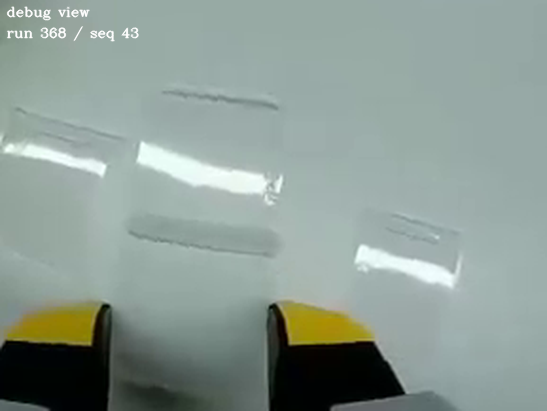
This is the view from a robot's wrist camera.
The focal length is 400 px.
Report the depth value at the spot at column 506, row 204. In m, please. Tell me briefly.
Looks like 0.162 meters.
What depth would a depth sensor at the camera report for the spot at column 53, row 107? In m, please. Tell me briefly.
0.134 meters.
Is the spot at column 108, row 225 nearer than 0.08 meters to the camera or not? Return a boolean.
False
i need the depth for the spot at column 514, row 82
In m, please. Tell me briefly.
The spot at column 514, row 82 sits about 0.182 meters away.
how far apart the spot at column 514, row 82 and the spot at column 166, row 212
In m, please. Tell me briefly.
About 0.188 meters, straight-line.
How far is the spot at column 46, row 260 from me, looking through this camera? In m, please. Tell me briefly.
Maybe 0.122 meters.
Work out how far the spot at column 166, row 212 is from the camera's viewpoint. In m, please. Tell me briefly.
It's roughly 0.135 meters from the lens.
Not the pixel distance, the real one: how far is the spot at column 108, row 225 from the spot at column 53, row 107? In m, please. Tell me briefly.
I'd say 0.054 meters.
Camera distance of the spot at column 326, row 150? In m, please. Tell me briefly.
Roughly 0.151 meters from the viewpoint.
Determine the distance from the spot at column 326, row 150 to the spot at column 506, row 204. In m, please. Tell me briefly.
~0.092 meters
